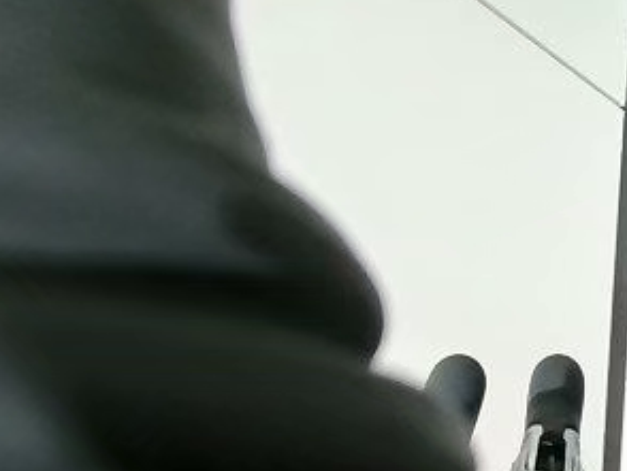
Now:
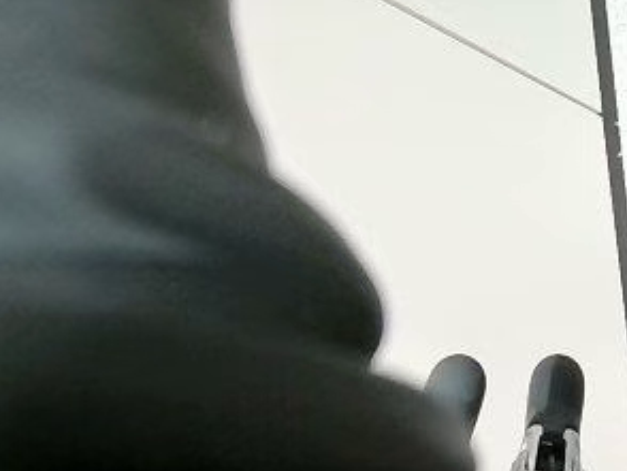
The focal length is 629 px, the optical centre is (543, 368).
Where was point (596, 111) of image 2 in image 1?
[618, 104]
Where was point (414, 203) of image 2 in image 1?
[406, 157]
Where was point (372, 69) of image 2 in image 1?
[384, 15]
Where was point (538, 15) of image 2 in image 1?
out of view
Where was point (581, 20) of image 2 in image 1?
[620, 13]
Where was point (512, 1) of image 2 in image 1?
out of view
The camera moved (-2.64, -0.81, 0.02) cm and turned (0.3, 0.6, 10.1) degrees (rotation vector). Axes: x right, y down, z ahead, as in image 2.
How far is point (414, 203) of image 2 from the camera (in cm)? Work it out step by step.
In image 1: (406, 157)
Lens distortion: small
Corrected for the turn = (406, 157) rotated by (-0.3, -0.6, -10.1) degrees = (365, 188)
Shift in x = 365 - 414 = -49 px
Pixels from centre = 365 - 543 = -178 px
Depth = (focal length * move right - pixels from centre * move ahead) / shift = (629 * (-2.64) - (-178) * 0.02) / (-49) = (-1660.56 - (-3.56)) / (-49) = -1657 / (-49) = 33.8 cm
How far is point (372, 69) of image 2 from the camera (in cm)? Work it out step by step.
In image 1: (384, 15)
Lens distortion: small
Corrected for the turn = (384, 15) rotated by (-0.3, -0.6, -10.1) degrees = (318, 52)
Shift in x = 318 - 372 = -54 px
Pixels from centre = 318 - 543 = -225 px
Depth = (focal length * move right - pixels from centre * move ahead) / shift = (629 * (-2.64) - (-225) * 0.02) / (-54) = (-1660.56 - (-4.5)) / (-54) = -1656.06 / (-54) = 30.7 cm
